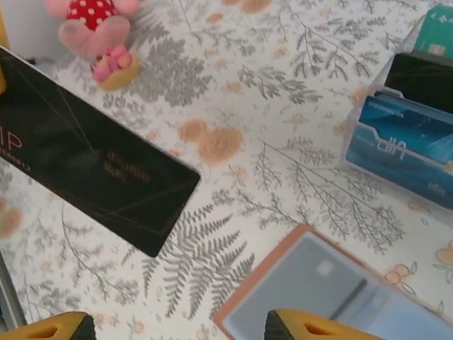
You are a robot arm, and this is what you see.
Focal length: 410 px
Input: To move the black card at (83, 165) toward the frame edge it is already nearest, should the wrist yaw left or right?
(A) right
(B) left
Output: A
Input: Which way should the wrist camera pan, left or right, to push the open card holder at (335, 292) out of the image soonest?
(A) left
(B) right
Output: A
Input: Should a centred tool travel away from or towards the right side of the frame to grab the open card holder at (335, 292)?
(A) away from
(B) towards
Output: B
